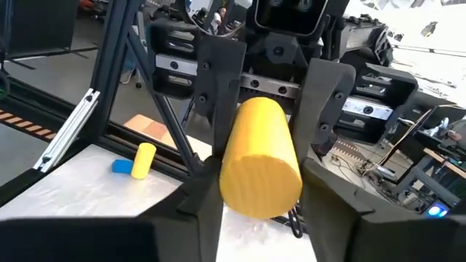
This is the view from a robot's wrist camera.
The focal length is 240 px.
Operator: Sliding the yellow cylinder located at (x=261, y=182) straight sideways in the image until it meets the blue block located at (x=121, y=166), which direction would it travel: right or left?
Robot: Left.
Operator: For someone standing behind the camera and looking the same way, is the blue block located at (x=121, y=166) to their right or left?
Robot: Left.
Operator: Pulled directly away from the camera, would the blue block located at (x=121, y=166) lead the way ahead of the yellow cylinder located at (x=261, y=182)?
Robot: Yes.
